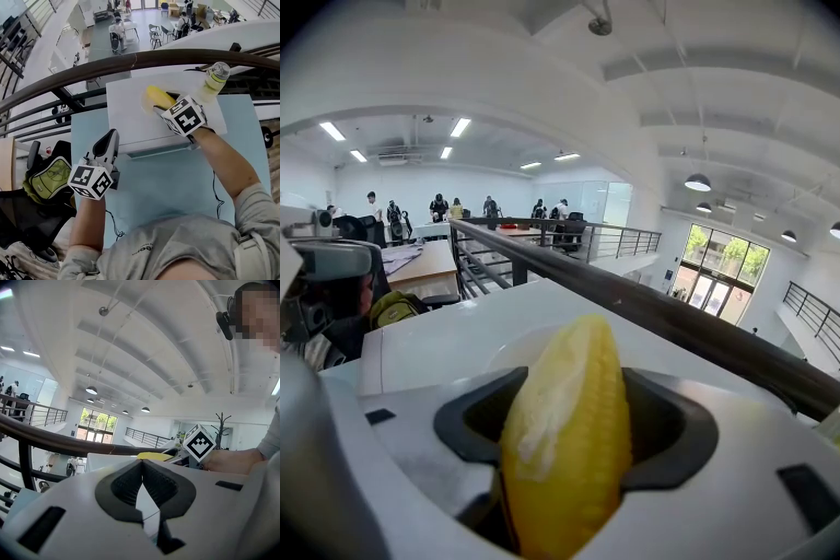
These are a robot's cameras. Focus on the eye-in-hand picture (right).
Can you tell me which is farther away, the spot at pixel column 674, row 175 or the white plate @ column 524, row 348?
the spot at pixel column 674, row 175

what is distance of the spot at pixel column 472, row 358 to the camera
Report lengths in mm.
~142 millimeters

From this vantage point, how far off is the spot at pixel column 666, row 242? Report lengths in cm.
~580.1 centimeters

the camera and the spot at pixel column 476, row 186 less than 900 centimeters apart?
yes

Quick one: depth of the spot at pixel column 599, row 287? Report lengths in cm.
~35.5 centimeters

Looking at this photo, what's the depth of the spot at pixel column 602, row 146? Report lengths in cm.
~245.8 centimeters

